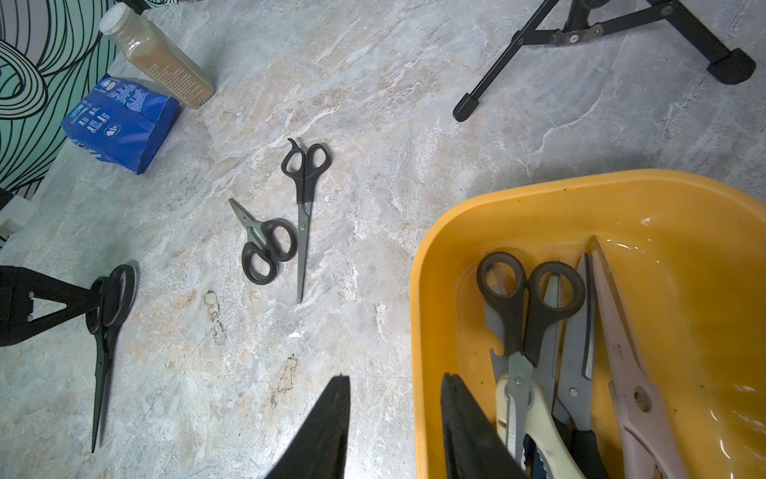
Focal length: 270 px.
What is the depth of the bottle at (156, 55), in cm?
31.1
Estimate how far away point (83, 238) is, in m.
0.36
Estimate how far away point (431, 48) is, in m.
0.28
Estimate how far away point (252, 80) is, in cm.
34.6
